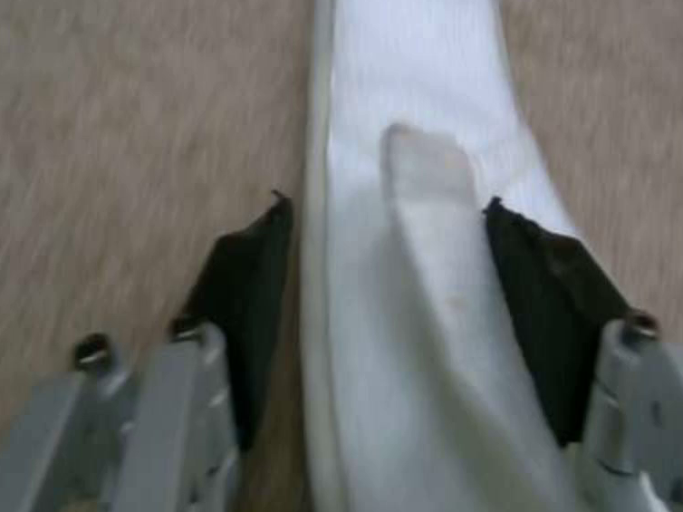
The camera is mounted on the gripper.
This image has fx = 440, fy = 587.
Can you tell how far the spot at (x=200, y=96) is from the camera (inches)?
around 6.2 in
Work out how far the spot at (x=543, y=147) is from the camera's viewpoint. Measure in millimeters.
around 193 mm
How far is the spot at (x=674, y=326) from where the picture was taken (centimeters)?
around 15.3 cm
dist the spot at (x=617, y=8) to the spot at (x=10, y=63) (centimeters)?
around 36.5 cm
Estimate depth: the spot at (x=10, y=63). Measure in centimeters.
around 14.6 cm
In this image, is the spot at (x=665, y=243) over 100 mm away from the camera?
yes
